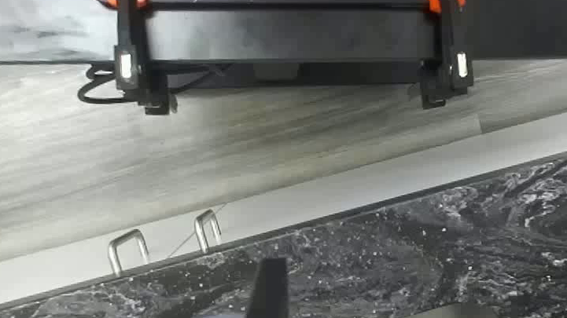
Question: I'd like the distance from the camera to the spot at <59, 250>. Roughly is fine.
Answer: It's 47 centimeters away.

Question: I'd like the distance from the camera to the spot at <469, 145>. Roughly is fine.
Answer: It's 47 centimeters away.

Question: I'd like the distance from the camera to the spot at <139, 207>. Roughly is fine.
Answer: It's 48 centimeters away.

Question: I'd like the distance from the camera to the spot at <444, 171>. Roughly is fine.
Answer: It's 45 centimeters away.

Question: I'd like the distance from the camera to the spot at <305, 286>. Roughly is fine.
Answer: It's 42 centimeters away.

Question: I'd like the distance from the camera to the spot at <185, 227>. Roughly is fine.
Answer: It's 47 centimeters away.

